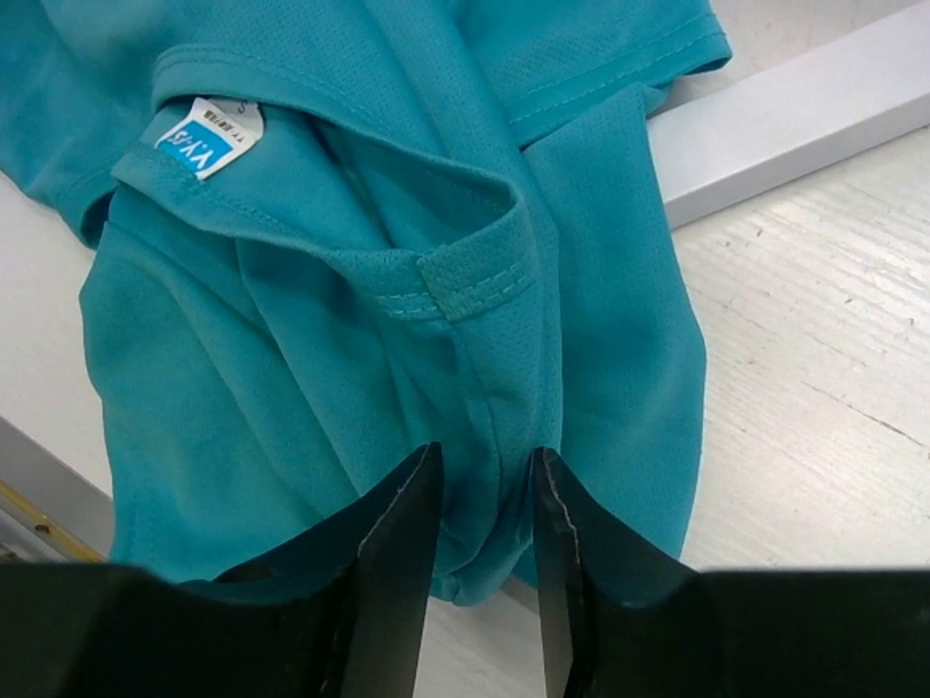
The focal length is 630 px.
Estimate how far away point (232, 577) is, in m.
0.07
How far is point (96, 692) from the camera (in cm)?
3.2
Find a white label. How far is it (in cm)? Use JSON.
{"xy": [221, 128], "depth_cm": 16.8}
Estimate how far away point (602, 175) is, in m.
0.17
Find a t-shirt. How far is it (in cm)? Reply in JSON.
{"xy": [432, 256], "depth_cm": 12.7}
